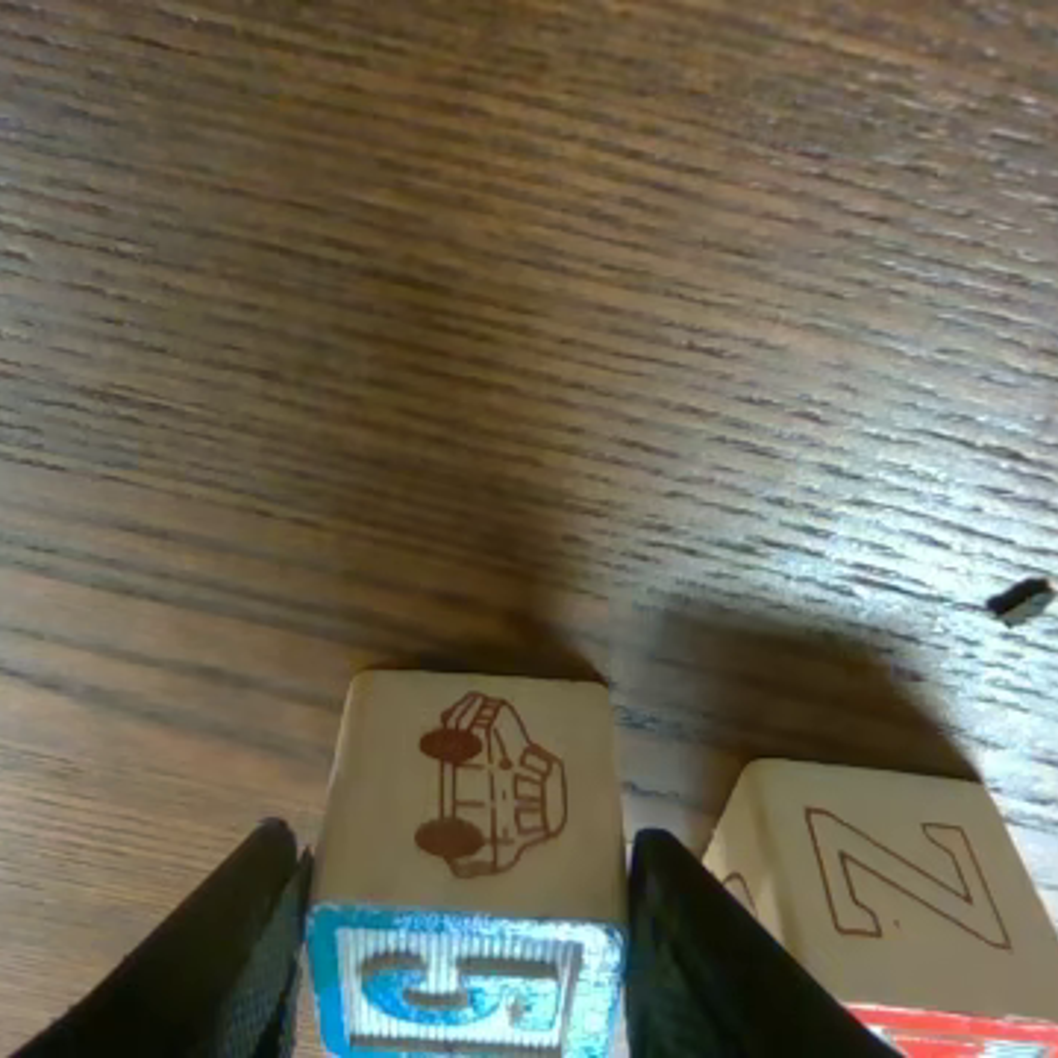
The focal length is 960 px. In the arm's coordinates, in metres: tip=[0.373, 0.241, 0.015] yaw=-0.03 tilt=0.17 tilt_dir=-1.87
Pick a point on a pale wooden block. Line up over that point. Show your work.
Pale wooden block: at (462, 936)
Spot straight below the gripper: (457, 876)
Offset right in the image ≈ 0.002 m
Offset up in the image ≈ 0.006 m, ignoring height (the point only appears below the landing spot because of the viewpoint)
Image right, in the arm's axes = (cos(yaw), sin(yaw)) = (cos(-0.03), sin(-0.03)) = (1.000, -0.030)
Image up, in the arm's axes = (-sin(yaw), cos(yaw)) = (0.030, 1.000)
Move = offset right * image right + offset up * image up = 0.002 * (1.000, -0.030) + 0.006 * (0.030, 1.000) = (0.002, 0.006) m
Goal = tip + move = (0.373, 0.241) + (0.002, 0.006) = (0.375, 0.247) m
Length of the move = sqrt(0.002^2 + 0.006^2) = 0.006 m
Already lined up (within 0.02 m)? 0.006 < 0.02, so yes
